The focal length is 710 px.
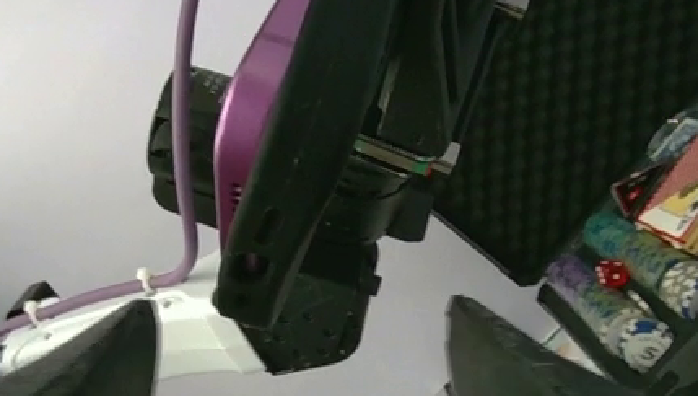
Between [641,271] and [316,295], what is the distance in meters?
0.34

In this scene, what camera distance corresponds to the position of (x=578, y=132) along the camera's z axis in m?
0.68

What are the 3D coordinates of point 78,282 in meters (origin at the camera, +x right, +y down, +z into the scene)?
(-0.303, 0.095, 0.767)

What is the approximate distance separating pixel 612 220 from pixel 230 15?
40.8cm

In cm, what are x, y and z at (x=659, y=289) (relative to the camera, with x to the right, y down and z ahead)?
(22.9, 6.8, 53.3)

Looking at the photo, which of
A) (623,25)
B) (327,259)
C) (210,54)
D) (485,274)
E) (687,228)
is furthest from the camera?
(485,274)

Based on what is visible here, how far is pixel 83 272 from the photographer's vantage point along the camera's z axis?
2.505 ft

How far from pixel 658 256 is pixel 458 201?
19.6 cm

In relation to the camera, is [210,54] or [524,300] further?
[524,300]

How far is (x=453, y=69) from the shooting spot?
0.23 m

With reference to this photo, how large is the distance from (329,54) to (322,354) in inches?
10.68

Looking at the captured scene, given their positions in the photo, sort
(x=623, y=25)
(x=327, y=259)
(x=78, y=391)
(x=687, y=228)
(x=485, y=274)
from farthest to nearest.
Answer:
(x=485, y=274)
(x=623, y=25)
(x=687, y=228)
(x=327, y=259)
(x=78, y=391)

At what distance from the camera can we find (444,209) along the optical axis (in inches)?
27.25

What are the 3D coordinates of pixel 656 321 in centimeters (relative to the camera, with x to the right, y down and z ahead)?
(22.3, 9.0, 52.1)

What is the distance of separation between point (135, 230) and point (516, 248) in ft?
1.31

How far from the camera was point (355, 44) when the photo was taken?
9.9cm

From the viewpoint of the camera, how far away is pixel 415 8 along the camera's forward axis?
179mm

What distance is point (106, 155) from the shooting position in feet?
2.39

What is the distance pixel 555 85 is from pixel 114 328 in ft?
2.01

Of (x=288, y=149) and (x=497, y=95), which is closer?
(x=288, y=149)

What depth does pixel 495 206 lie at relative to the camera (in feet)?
2.27

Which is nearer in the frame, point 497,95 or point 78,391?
point 78,391

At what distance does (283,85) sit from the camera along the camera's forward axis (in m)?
0.10
